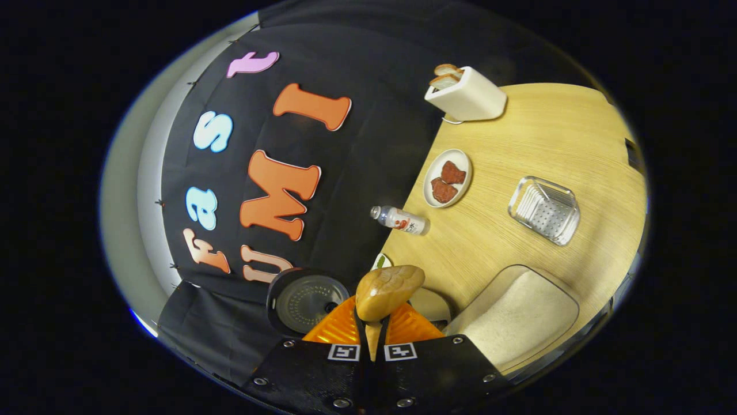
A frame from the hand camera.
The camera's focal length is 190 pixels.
Question: Which has more distance from the camera: the rice cooker near x=304, y=300 or the wooden spoon near x=386, y=293? Reply in plain English.
Answer: The rice cooker is farther.

Question: Camera-to-spot at pixel x=253, y=303 range (cm)? Reply in plain English.
Answer: 88.4 centimetres from the camera.

Question: What's the additional depth of the spot at pixel x=400, y=79 compared with the spot at pixel x=290, y=286 (cm)? Reply in plain English.
Answer: 24.4 centimetres more distance.

Question: How far does the camera sit from the spot at pixel x=334, y=172 (cm)? Reply in plain English.
Answer: Its depth is about 71.3 centimetres.

Question: The spot at pixel x=383, y=328 is it farther from camera than the spot at pixel x=264, y=331? Reply YES or NO.
Answer: NO

